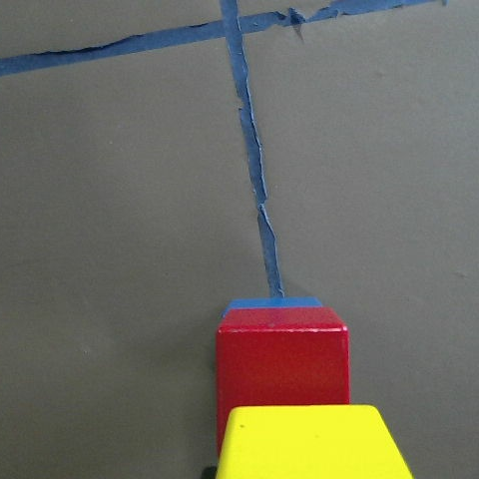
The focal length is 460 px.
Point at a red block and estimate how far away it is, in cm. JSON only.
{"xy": [281, 358], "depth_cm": 17.0}
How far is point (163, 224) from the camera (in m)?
0.27
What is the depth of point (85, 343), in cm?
26.8
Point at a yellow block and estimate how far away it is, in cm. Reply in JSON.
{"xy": [307, 445], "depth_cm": 13.4}
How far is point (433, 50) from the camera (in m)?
0.27
